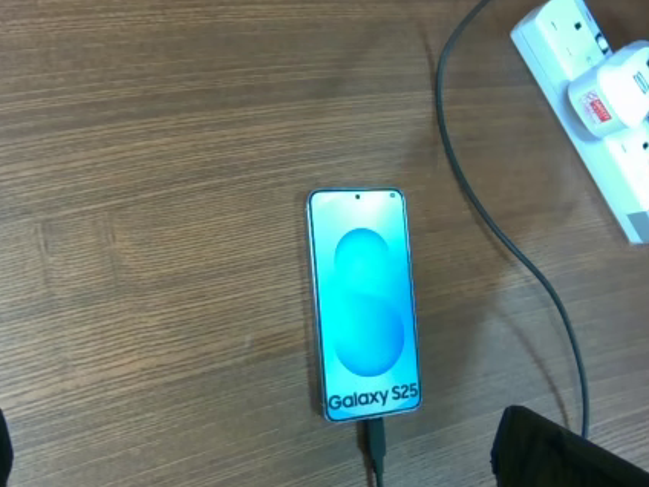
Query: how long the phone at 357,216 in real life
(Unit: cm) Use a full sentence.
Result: Taking its longest dimension, the phone at 357,216 measures about 14.6 centimetres.
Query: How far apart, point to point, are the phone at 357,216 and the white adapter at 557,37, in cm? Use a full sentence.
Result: As the crow flies, the phone at 357,216 to the white adapter at 557,37 is 21.3 centimetres.
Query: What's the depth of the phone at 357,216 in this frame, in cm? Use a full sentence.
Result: The range from the camera to the phone at 357,216 is 32.4 centimetres.
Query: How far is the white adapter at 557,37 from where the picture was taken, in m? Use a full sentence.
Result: The estimated depth of the white adapter at 557,37 from the camera is 0.365 metres.
